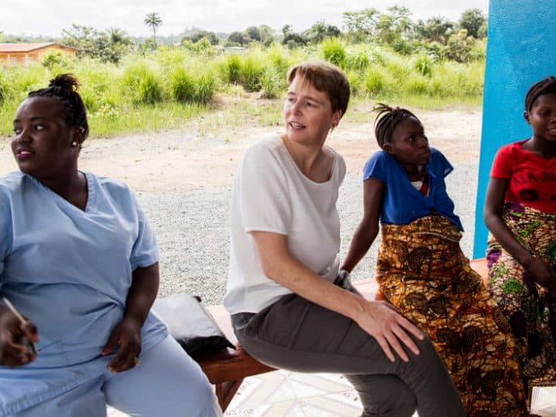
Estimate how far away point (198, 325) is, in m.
1.916
